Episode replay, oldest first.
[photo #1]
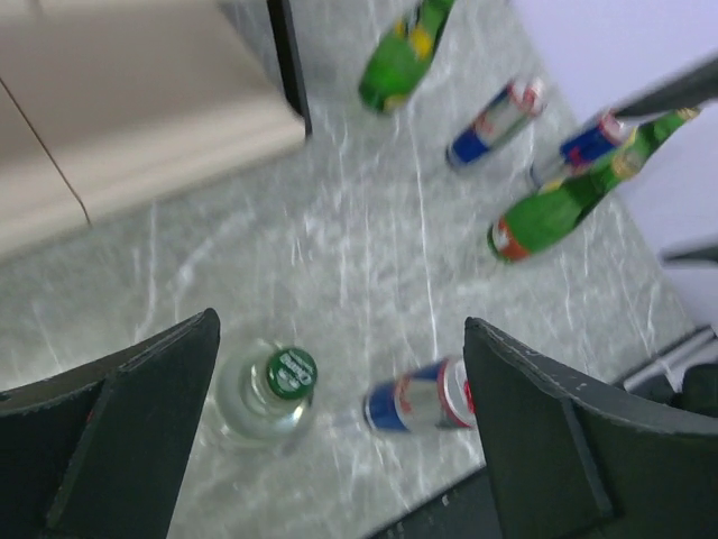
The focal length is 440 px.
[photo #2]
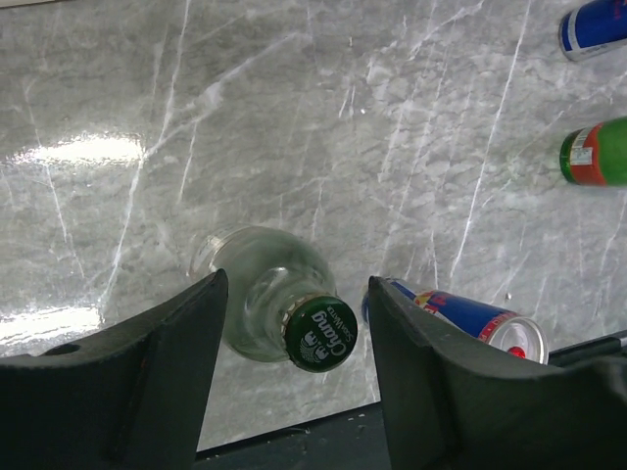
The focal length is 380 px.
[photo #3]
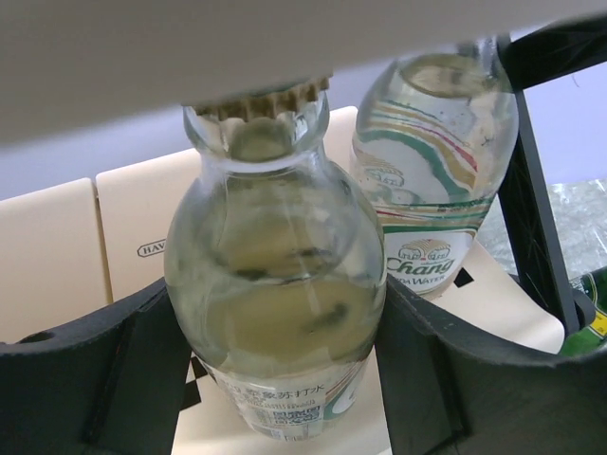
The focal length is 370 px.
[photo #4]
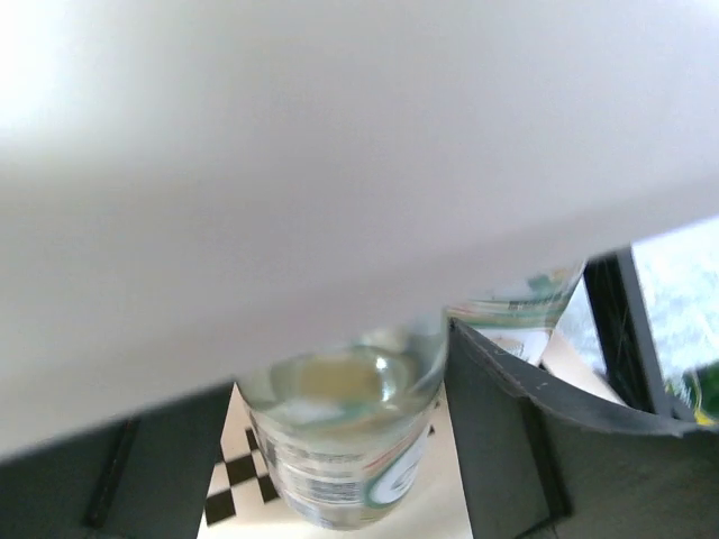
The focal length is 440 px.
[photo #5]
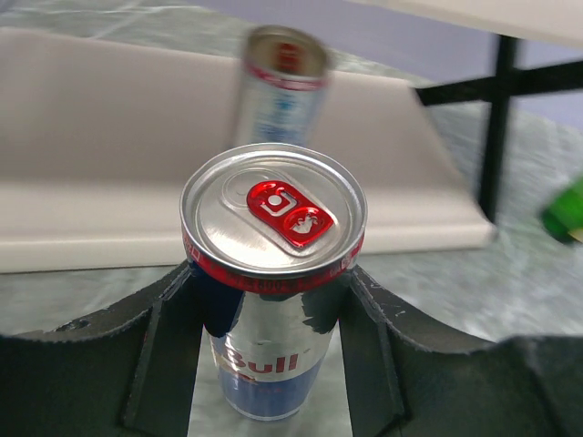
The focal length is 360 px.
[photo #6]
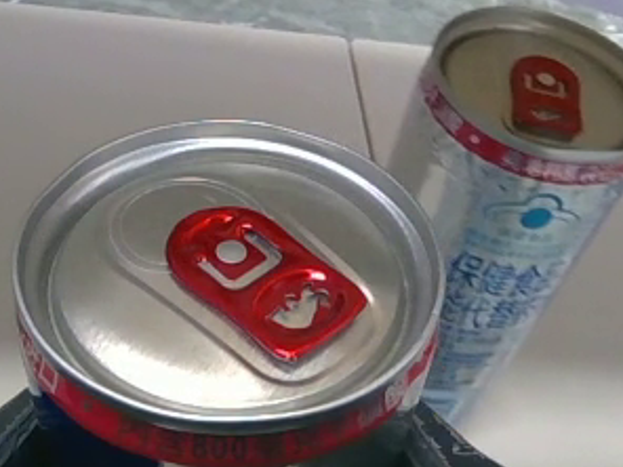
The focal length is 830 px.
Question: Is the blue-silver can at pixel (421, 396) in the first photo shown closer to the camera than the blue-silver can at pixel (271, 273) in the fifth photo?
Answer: no

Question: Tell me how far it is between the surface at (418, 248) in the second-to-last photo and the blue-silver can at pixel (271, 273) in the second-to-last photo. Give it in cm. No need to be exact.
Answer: ~29 centimeters

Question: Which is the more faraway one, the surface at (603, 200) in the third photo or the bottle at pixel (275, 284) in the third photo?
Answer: the surface at (603, 200) in the third photo

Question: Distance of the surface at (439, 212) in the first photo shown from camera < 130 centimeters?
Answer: yes

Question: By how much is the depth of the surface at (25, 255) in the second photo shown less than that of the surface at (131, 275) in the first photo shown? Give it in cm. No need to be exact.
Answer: 13 centimeters

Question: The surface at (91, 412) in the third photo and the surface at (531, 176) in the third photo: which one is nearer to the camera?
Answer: the surface at (91, 412) in the third photo

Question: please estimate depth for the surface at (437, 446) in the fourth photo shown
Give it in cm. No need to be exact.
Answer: ~21 centimeters

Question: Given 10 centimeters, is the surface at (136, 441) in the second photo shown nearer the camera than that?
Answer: yes

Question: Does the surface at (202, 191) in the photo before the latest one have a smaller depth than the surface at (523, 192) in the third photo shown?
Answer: yes

